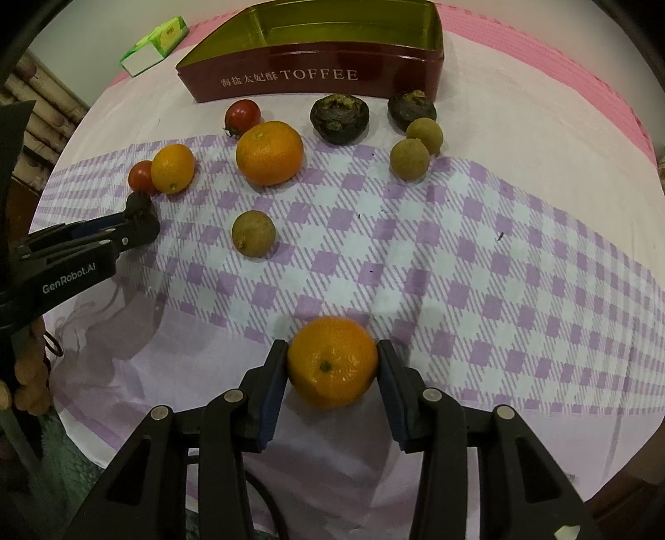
What's the length of the vector from the spot at (x=281, y=195) to the spot at (x=316, y=96)?
A. 10cm
B. 17cm
A. 10cm
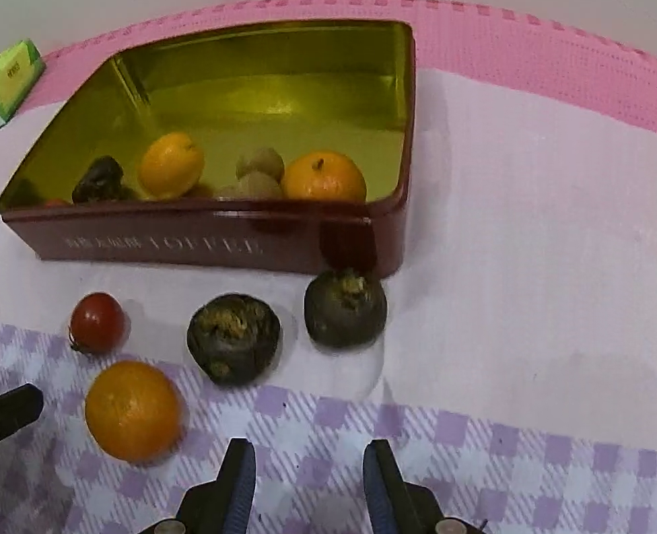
What's the length of the vector from the spot at (x=556, y=139) to the spot at (x=462, y=231)?
A. 12cm
B. 22cm
A. 12cm
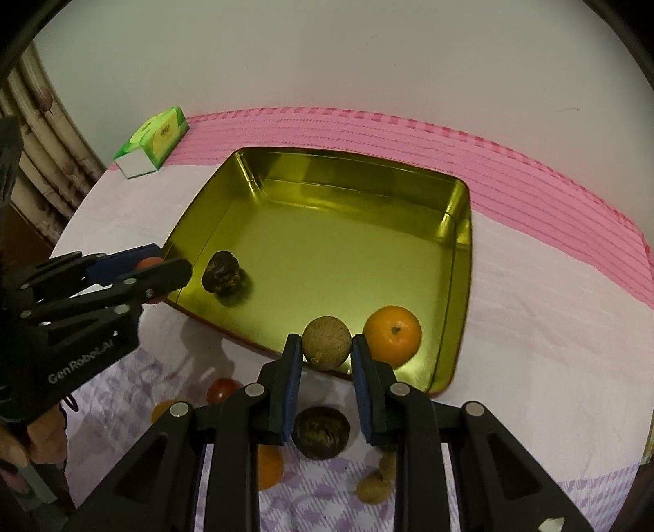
What's the length of the vector from the spot at (x=412, y=286) to the spot at (x=319, y=460)?
A. 26cm
B. 44cm
C. 15cm
C. 15cm
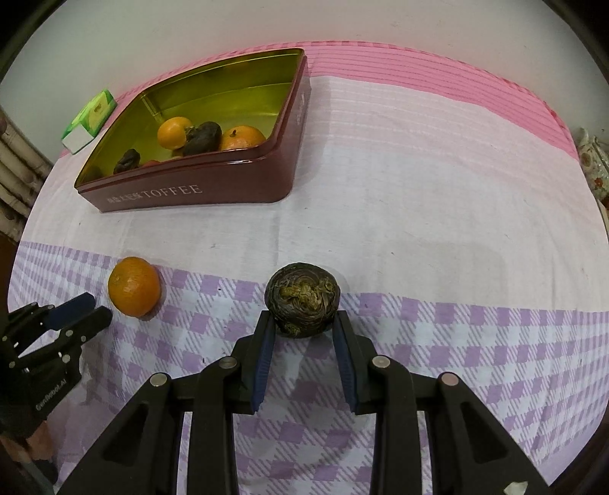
What's the length of the vector from the spot at (x=160, y=289) to the spot at (x=273, y=386)?
A. 31cm
B. 10cm
C. 18cm
D. 6cm
B. 10cm
